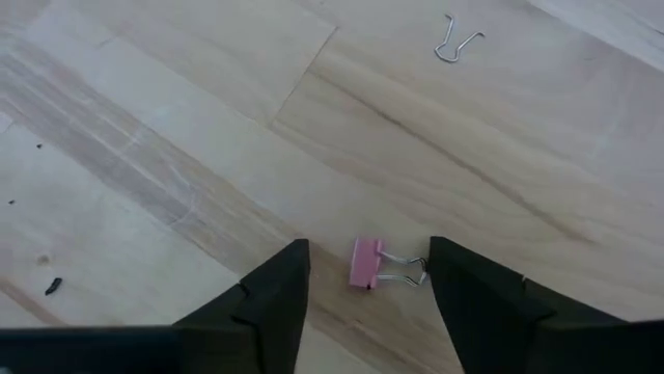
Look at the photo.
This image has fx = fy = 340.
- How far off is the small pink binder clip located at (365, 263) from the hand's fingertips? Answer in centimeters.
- 0.6 centimetres
